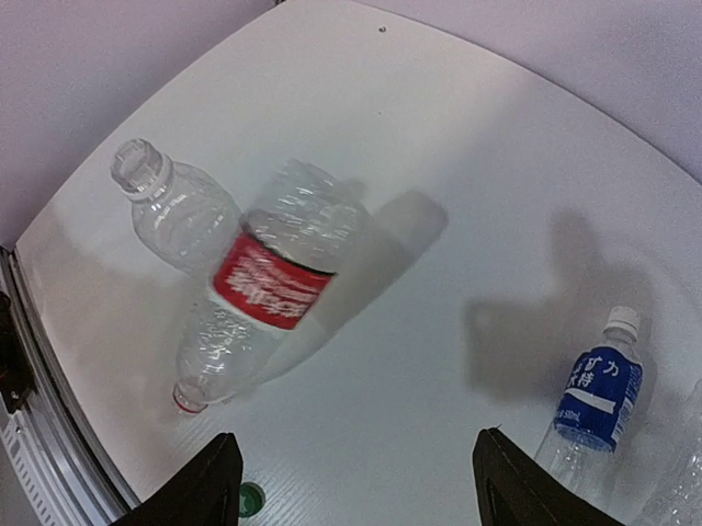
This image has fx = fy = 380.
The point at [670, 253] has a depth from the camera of 307 millimeters.
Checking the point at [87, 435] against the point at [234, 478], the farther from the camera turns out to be the point at [87, 435].
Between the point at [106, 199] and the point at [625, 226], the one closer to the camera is the point at [625, 226].
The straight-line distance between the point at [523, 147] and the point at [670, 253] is 210 millimeters.
